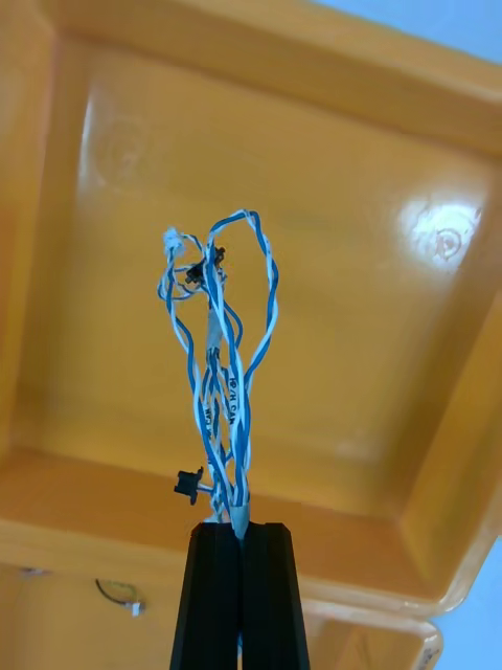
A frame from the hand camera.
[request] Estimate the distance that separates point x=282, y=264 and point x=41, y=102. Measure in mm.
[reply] 170 mm.
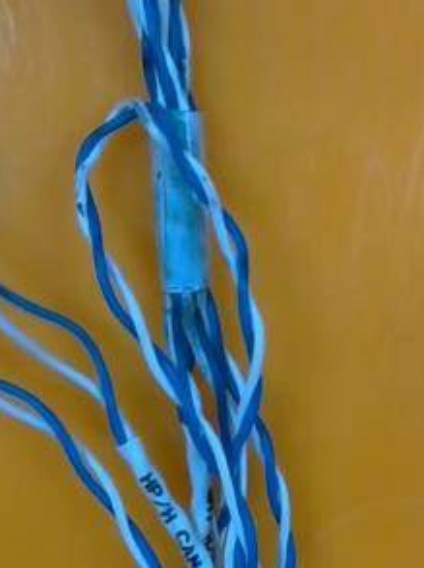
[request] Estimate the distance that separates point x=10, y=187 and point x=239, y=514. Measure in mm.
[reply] 49 mm.
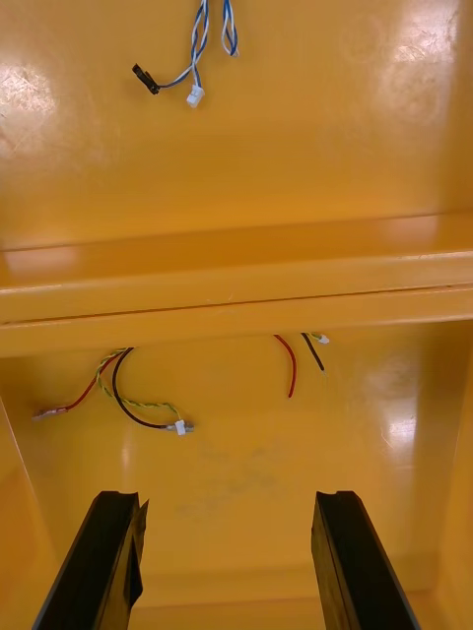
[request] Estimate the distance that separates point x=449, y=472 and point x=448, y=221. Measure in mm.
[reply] 184 mm.
